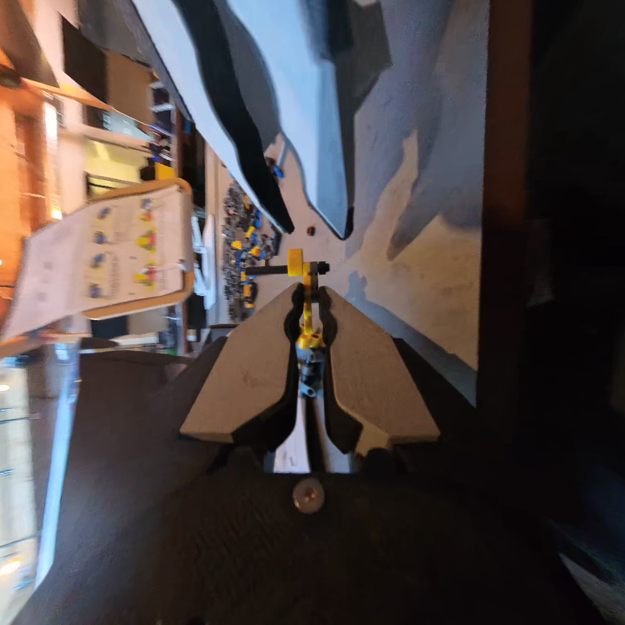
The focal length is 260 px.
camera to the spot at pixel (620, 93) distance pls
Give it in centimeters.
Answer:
9.2 cm
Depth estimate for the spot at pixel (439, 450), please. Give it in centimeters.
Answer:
6.1 cm
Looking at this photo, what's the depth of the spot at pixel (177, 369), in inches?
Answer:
15.6 in
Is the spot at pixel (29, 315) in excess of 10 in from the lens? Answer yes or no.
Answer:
Yes
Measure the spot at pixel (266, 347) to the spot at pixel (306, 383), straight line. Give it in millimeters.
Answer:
117 mm
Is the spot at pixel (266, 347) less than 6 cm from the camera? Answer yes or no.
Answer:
No
